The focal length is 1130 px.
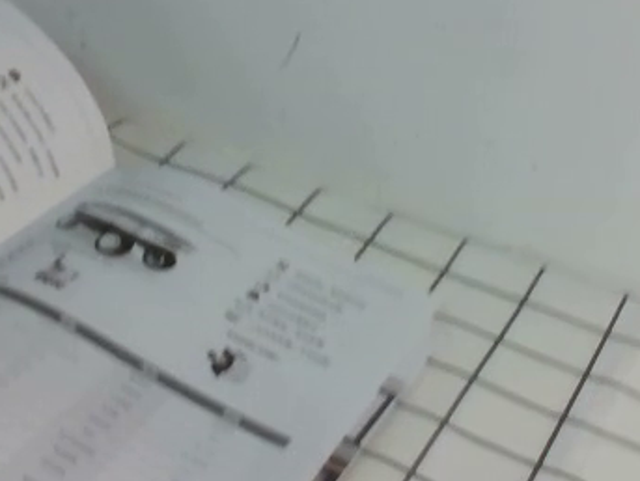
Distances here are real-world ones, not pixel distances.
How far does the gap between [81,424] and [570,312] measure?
0.28 metres

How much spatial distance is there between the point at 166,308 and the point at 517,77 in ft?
0.72

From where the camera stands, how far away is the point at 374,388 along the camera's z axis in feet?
1.80

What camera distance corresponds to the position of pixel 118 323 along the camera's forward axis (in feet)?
1.81

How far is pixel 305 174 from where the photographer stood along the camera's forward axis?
704mm

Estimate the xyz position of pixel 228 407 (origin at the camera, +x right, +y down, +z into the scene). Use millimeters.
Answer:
(-42, 78, 522)

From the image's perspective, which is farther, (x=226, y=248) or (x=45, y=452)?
(x=226, y=248)

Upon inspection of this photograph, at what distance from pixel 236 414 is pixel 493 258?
213 millimetres

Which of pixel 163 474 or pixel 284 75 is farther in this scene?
pixel 284 75

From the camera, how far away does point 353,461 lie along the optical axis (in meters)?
0.52

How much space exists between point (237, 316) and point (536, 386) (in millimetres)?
156

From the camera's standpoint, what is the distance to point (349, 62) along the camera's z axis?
0.65m

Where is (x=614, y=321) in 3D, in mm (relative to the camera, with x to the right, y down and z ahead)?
(163, 45, 628)

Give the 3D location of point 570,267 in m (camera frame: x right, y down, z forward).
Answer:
(0.144, 0.016, 0.656)

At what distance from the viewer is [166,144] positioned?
2.361ft

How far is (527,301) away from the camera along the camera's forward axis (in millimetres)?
633

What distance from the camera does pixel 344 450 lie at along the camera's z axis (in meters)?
0.52

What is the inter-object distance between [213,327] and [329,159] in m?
0.17

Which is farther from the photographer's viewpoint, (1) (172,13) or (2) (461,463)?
(1) (172,13)

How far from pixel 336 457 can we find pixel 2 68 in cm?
30.1

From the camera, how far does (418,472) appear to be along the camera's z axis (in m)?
0.52
